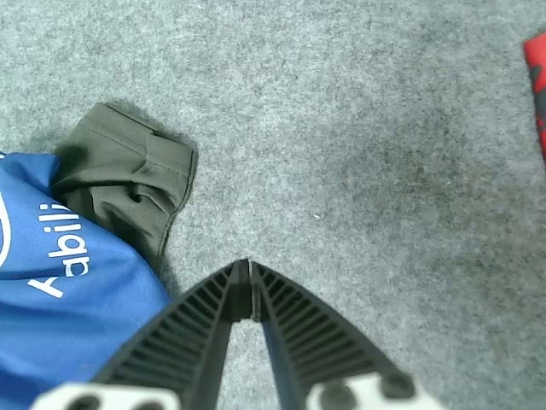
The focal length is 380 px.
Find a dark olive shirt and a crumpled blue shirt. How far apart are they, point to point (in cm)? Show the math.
Dark olive shirt: at (129, 183), depth ≈ 22.1 cm
Crumpled blue shirt: at (69, 291), depth ≈ 20.1 cm
Offset in the image plane ≈ 6.2 cm
Depth offset = 22.1 - 20.1 = 2.0 cm
Distance = √(offset in the image plane² + depth offset²) = √(6.2² + 2.0²) = 6.5 cm
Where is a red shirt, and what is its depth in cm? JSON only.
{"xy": [537, 77], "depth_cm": 20.4}
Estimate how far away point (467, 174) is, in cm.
21.1
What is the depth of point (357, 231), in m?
0.22
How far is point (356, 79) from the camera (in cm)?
22.4
